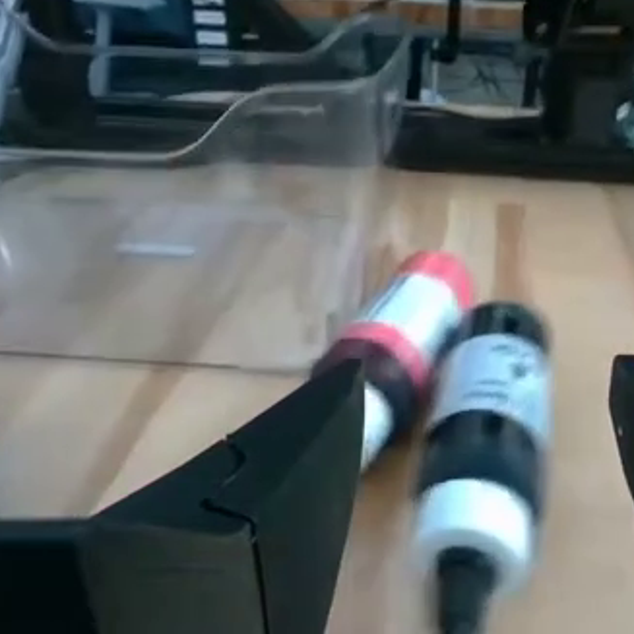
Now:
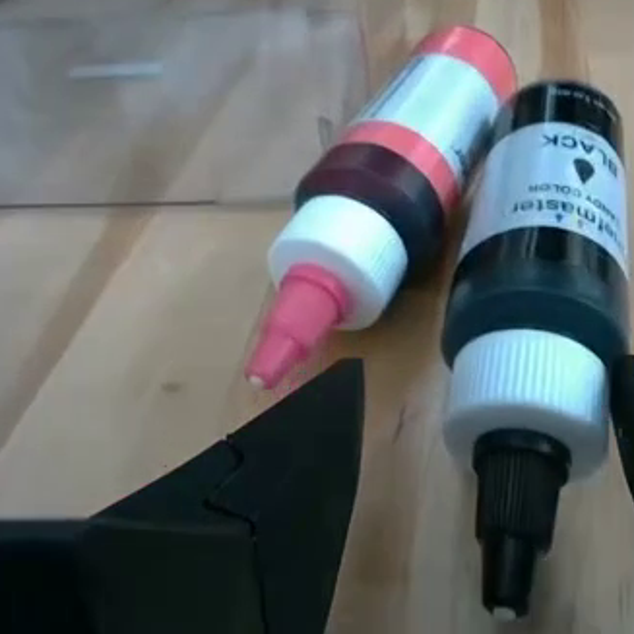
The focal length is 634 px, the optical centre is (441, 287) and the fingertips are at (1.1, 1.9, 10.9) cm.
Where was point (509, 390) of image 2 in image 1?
[461, 519]
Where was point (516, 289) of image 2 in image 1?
[467, 451]
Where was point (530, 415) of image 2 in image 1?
[475, 538]
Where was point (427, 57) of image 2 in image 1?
[411, 275]
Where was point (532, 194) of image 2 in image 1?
[481, 386]
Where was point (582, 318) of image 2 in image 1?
[511, 474]
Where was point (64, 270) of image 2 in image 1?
[112, 413]
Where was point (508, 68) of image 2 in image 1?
[470, 286]
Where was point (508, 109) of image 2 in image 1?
[468, 319]
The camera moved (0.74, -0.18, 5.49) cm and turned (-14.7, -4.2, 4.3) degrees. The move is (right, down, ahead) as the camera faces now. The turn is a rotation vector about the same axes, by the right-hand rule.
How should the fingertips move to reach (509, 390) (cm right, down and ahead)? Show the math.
Match in image 1: (461, 519)
Lens distortion: small
Corrected for the turn = (461, 519) rotated by (14.7, 4.2, -4.3) degrees = (516, 344)
Parallax in y = 344 - 390 = -46 px
Pixels from centre = 344 - 287 = 57 px
Depth = (focal length · move down - pixels from centre · move ahead) / parallax = (634 · (-0.18) - 57 · 5.49) / (-46) = (-114.12 - 312.93) / (-46) = -427.05 / (-46) = 9.3 cm
Right of the camera = (x - centre x) · depth / focal length = (509 - 441) · 9.3 / 634 = 1.0 cm
Down from the camera = (y - centre y) · depth / focal length = (390 - 287) · 9.3 / 634 = 1.5 cm
From the fingertips = (right, down, depth) - fingertips = (1.0, 1.5, 9.3) - (1.1, 1.9, 10.9) = (-0.1, -0.4, -1.6) cm
Would the fingertips close on that exact spot? yes
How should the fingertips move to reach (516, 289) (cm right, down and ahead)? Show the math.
Match in image 1: (467, 451)
Lens distortion: small
Corrected for the turn = (467, 451) rotated by (14.7, 4.2, -4.3) degrees = (518, 281)
Parallax in y = 281 - 289 = -8 px, too small to triangulate
Depth by eye ≈ 10.7 cm
Right of the camera = (x - centre x) · depth / focal length = (516 - 441) · 10.7 / 634 = 1.3 cm
Down from the camera = (y - centre y) · depth / focal length = (289 - 287) · 10.7 / 634 = 0.0 cm
From the fingertips = (right, down, depth) - fingertips = (1.3, 0.0, 10.7) - (1.1, 1.9, 10.9) = (0.2, -1.9, -0.2) cm
Would the fingertips close on that exact spot? maybe
